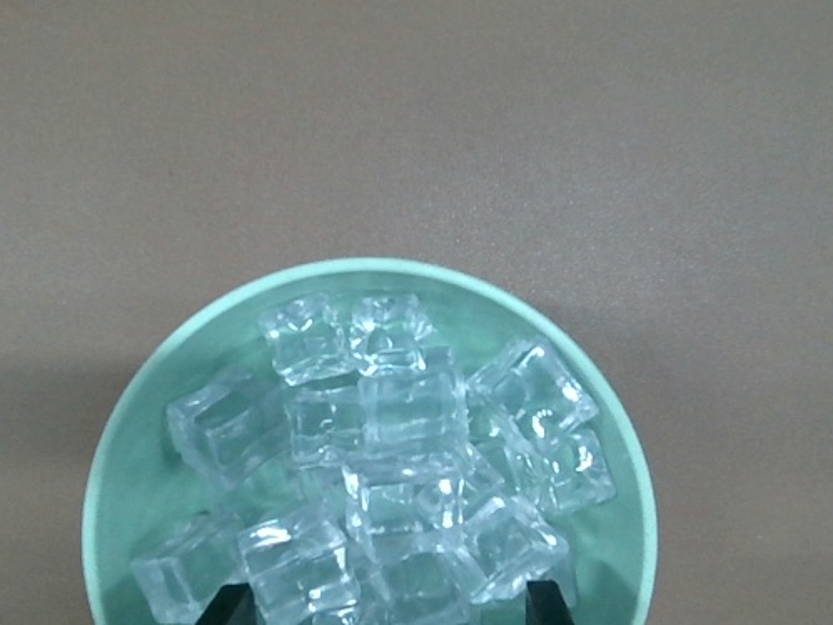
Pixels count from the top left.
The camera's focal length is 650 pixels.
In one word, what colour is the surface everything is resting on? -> Brown
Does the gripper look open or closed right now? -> It looks open.
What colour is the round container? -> The round container is a light mint green.
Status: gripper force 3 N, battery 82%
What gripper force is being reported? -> The reported gripper force is 3 N.
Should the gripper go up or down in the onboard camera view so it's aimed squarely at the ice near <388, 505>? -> up
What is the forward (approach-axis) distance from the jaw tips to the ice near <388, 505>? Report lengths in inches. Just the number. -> 0.4
